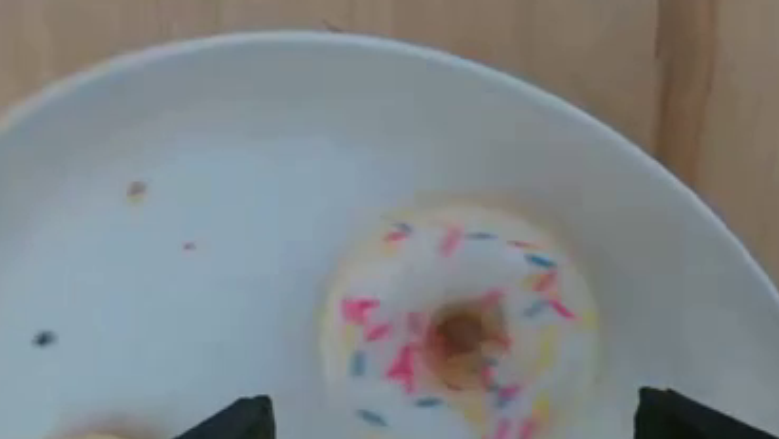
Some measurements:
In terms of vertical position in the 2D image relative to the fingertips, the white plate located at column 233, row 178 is further up.
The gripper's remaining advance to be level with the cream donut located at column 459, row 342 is 2.1 centimetres.
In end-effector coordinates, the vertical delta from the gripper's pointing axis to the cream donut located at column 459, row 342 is 0.2 centimetres up.
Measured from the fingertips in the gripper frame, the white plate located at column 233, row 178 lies 3.9 centimetres to the left, 3.1 centimetres up and 3.2 centimetres forward.
